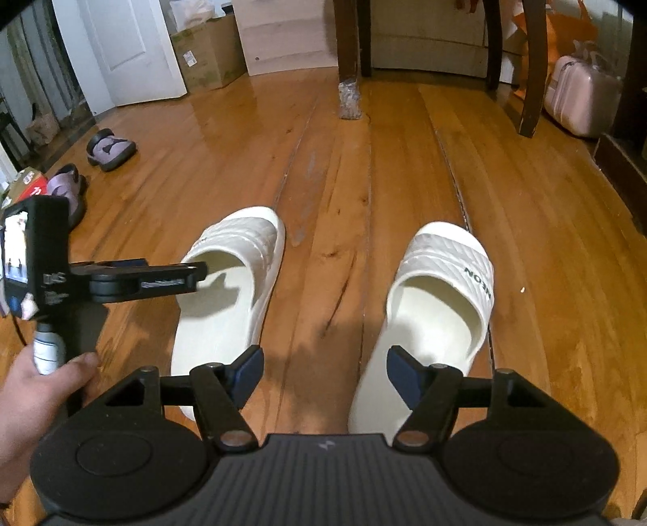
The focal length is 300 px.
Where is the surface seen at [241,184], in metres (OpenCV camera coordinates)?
(-0.140, -0.156, 0.481)

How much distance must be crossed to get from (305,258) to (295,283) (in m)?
0.037

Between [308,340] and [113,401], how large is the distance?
247 mm

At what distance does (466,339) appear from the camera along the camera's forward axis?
25.2 cm

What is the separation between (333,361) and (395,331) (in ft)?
0.219

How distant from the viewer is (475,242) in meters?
0.291

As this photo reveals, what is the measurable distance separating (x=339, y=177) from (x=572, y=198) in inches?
16.79

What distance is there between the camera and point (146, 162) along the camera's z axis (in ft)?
1.986

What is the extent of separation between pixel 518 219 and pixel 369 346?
29.5cm

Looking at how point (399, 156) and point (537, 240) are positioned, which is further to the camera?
point (399, 156)

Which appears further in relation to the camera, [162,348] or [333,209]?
[333,209]

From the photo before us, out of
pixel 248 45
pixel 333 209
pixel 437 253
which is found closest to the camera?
pixel 437 253

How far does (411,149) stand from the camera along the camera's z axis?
1.638 feet

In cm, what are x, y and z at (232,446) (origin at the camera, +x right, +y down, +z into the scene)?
(-1.9, 3.4, 5.3)

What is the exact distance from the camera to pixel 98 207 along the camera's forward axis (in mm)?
520

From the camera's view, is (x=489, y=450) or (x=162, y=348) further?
(x=162, y=348)

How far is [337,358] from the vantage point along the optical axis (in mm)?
288

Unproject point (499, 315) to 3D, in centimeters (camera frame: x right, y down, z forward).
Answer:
(19.1, 4.2, 29.2)

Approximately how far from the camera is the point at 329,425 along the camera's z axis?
0.817ft

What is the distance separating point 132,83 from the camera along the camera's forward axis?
3.009 feet

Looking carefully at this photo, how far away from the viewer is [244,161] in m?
0.526

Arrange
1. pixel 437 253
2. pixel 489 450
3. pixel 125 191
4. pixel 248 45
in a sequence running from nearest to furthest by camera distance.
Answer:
pixel 489 450
pixel 437 253
pixel 125 191
pixel 248 45

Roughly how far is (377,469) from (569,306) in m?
0.374
